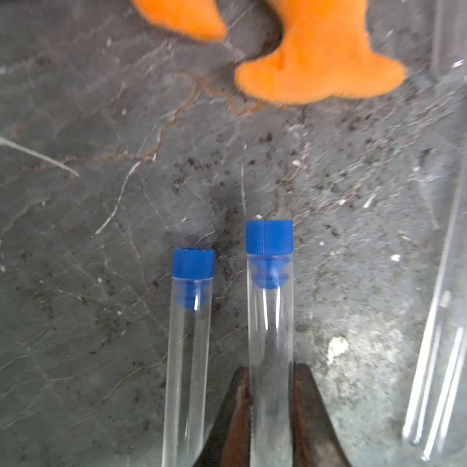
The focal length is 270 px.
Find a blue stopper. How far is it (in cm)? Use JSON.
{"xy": [193, 261], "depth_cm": 10.4}
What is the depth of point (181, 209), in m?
0.114
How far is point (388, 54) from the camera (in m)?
0.122
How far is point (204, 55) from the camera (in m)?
0.116
